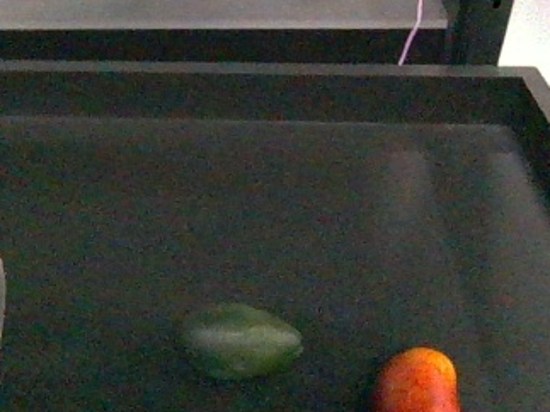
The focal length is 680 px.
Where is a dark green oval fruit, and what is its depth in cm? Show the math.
Position in the image: (232, 339)
Edges: (183, 341), (300, 341)
Size in pixels = 300 - 183 = 117 px
True size: about 9.3 cm
Depth = focal length * true size / size in pixels = 680 * 9.3 / 117 = 54.1 cm
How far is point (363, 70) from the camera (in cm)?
83.6
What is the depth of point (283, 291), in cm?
62.0
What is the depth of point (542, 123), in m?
0.75
